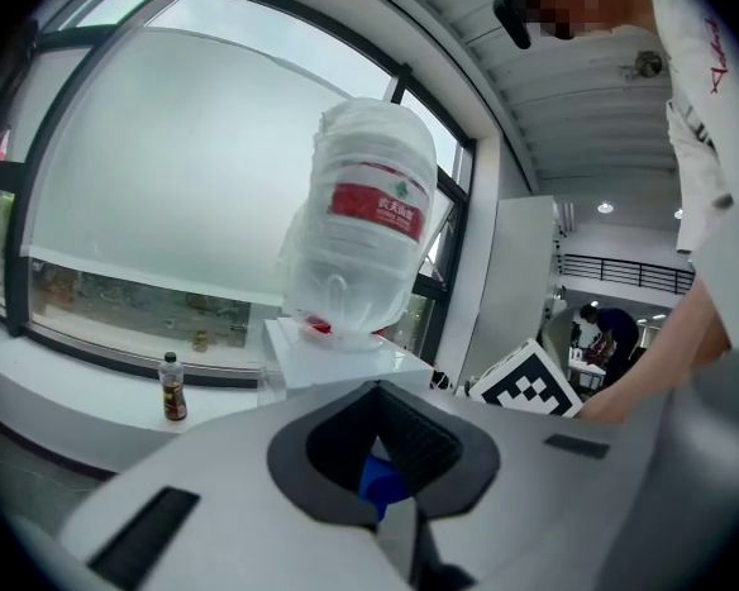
The dispenser near (341, 352) and pixel (238, 273) are 0.69 metres apart.
The depth of the dispenser near (341, 352) is 0.33 metres.
Relative to the camera, pixel (361, 142) sits at a depth of 0.26 metres.
In this image, the depth of pixel (313, 123) is roughly 0.75 metres.
The distance between the camera and pixel (480, 390) comes out to 0.12 metres.
